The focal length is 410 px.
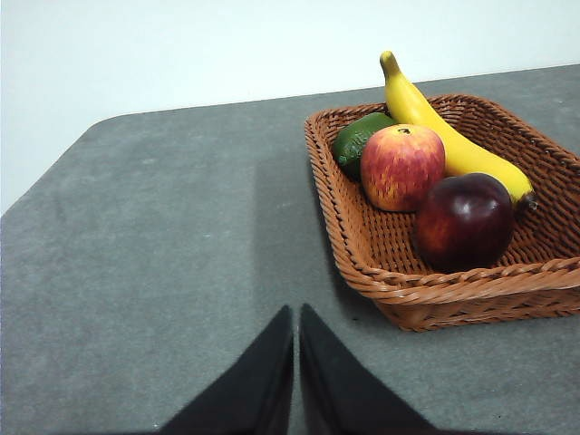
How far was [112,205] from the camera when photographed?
0.443 m

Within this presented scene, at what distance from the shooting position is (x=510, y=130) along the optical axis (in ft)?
1.238

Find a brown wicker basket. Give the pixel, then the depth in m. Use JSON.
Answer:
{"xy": [426, 294], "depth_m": 0.212}

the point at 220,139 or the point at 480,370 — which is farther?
the point at 220,139

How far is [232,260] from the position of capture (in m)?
0.345

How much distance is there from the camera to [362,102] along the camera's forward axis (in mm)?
660

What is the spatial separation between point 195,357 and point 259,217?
0.534 ft

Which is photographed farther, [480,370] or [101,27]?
[101,27]

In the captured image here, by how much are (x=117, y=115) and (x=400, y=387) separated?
652mm

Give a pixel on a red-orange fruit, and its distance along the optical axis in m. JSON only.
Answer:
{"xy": [402, 167], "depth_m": 0.326}

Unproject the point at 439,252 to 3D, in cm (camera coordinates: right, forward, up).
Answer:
(9.7, 28.2, -2.3)

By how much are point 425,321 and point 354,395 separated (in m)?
0.188

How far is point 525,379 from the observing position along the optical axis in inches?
9.10

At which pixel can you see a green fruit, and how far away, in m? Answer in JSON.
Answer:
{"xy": [358, 138], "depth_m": 0.392}

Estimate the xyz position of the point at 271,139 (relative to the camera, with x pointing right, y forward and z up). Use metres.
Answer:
(-0.035, 0.565, 0.109)

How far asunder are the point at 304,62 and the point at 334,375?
2.204 feet

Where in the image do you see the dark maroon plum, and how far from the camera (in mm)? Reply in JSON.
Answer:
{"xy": [465, 221], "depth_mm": 264}

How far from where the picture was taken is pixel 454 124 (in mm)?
457

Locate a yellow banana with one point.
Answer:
(443, 136)

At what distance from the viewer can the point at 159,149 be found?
566 mm

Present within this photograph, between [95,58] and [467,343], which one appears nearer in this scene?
[467,343]

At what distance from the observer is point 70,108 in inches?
26.96
